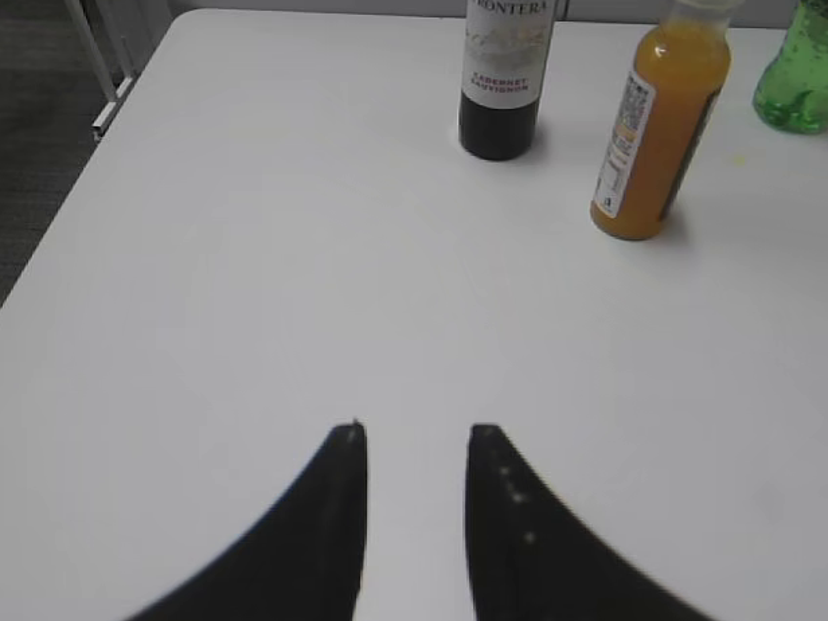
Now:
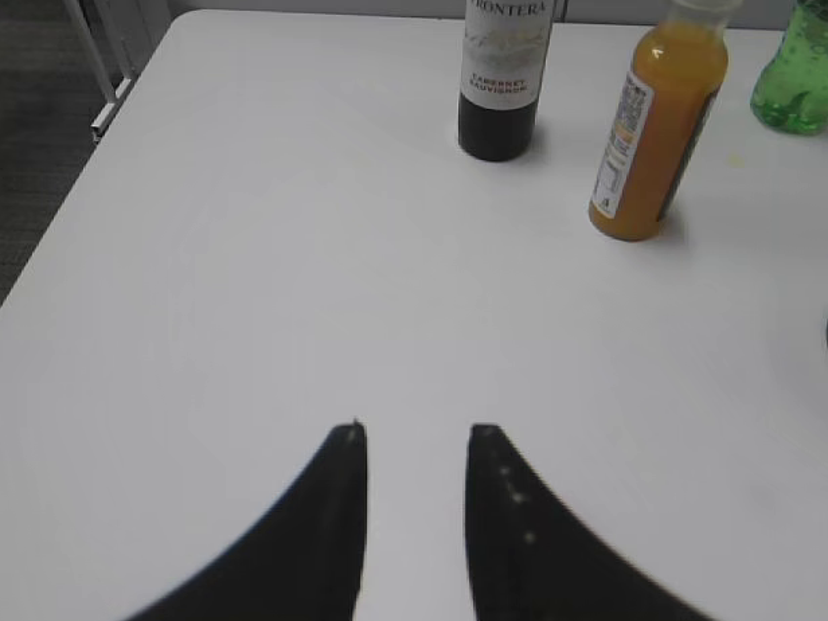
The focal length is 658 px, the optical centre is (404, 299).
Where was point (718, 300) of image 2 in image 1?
[720, 300]
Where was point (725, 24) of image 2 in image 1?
[727, 23]
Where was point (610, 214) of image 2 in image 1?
[612, 213]
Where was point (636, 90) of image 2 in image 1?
[638, 89]
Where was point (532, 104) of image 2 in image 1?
[534, 103]
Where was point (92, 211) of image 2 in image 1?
[91, 211]
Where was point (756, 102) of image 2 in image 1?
[758, 101]
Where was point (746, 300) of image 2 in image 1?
[749, 300]
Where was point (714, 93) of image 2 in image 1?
[716, 92]
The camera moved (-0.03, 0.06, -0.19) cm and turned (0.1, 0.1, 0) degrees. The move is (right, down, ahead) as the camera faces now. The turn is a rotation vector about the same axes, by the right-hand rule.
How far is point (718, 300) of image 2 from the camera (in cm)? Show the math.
Match in image 1: (720, 300)
Lens distortion: small
Without the rotation = (720, 300) rotated by (-0.1, -0.1, 0) degrees = (719, 301)
Disparity in x = 719 - 718 = 1 px, too small to triangulate
Depth ~ 43.2 cm
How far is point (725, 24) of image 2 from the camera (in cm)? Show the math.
Match in image 1: (727, 23)
Lens distortion: small
Without the rotation = (727, 23) rotated by (-0.1, -0.1, 0) degrees = (725, 25)
Disparity in y = 25 - 24 = 1 px, too small to triangulate
Depth ~ 36.5 cm
